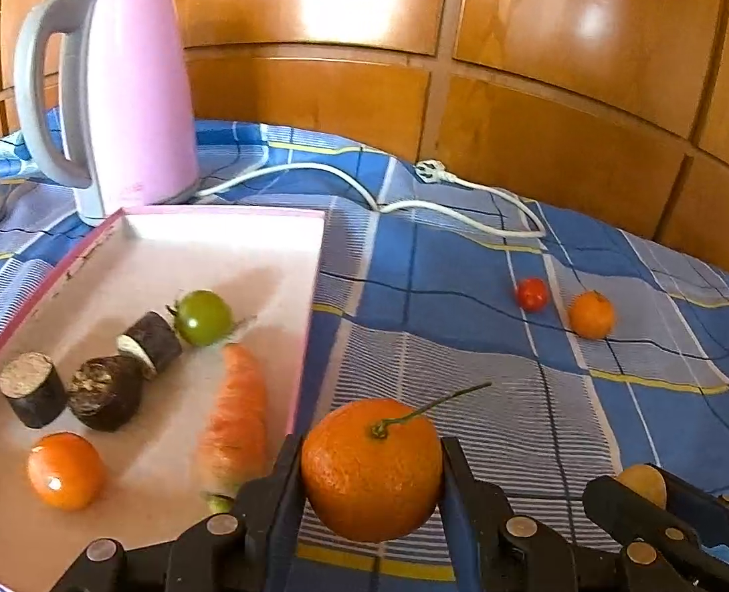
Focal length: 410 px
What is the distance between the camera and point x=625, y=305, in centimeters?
33.7 cm
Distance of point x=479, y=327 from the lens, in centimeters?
28.1 cm
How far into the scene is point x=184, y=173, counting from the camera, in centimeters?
37.4 cm
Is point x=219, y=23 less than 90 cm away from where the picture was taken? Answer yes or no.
Yes
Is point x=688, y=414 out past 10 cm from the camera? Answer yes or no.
Yes
